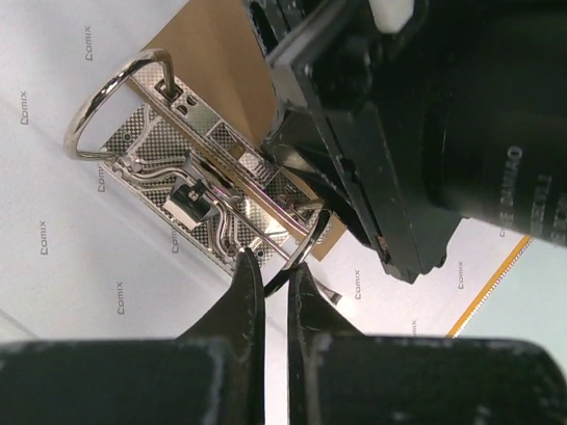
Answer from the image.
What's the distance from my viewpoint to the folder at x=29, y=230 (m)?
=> 0.253 m.
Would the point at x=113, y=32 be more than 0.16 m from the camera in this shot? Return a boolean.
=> True
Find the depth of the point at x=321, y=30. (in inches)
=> 3.8 in.
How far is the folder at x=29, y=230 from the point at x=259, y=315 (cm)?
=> 22.0 cm.
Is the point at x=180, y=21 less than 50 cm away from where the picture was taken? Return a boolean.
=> True
